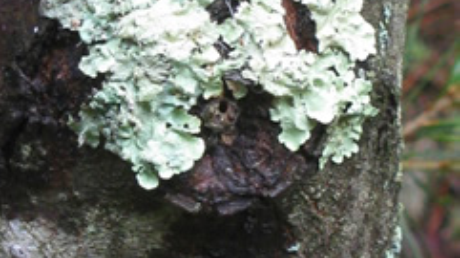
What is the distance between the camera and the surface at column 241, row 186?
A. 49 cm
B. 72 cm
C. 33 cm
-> A
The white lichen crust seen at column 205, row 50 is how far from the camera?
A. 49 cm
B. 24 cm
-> A
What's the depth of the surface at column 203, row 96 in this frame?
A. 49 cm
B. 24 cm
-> A
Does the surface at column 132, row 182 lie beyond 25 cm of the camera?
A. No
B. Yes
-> B
